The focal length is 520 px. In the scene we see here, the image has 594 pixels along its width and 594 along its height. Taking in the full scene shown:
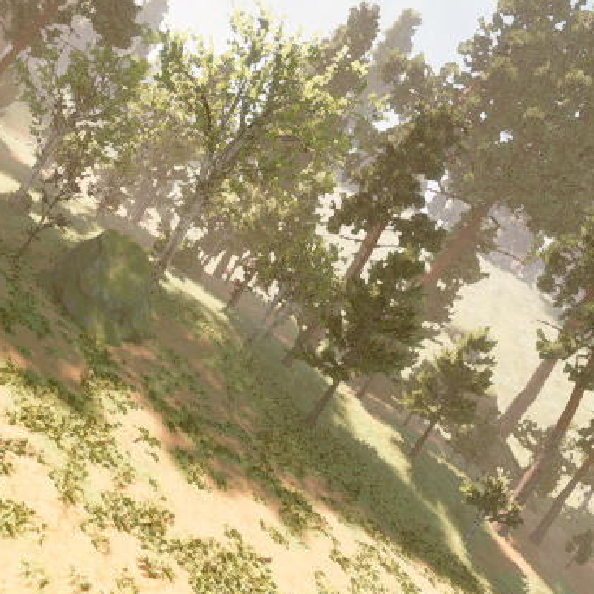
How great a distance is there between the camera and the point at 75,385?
21890 millimetres

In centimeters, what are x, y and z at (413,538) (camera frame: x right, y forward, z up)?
(675, 3405, -1393)

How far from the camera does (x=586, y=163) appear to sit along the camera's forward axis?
51.7 meters

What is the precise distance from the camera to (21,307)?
2484cm

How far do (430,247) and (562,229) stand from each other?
20629mm

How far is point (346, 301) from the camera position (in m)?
35.3

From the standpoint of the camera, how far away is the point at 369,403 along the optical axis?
50976mm

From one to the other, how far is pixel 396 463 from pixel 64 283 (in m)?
27.1

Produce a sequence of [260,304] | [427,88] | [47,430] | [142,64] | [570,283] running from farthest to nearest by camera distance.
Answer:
[260,304] → [427,88] → [570,283] → [142,64] → [47,430]

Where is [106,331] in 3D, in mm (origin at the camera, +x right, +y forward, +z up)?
(-11000, 29865, -1840)

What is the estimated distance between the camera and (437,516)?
38470 millimetres

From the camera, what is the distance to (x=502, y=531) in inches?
1683

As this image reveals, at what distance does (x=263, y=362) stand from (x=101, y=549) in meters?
25.5

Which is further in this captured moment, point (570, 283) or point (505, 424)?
point (505, 424)

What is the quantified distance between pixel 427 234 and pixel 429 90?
2529 cm

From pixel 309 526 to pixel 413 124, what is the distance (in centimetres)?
2784

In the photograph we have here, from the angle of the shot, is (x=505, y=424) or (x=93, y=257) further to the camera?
(x=505, y=424)

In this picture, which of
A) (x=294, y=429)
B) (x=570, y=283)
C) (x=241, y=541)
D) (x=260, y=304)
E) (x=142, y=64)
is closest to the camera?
(x=241, y=541)

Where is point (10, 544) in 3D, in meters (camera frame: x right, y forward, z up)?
(-6.82, 12.99, -5.74)

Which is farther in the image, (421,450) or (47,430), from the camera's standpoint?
(421,450)

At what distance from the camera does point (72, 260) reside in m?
31.5

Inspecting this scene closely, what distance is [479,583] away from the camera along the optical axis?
3446cm

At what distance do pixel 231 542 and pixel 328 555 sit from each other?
585 centimetres
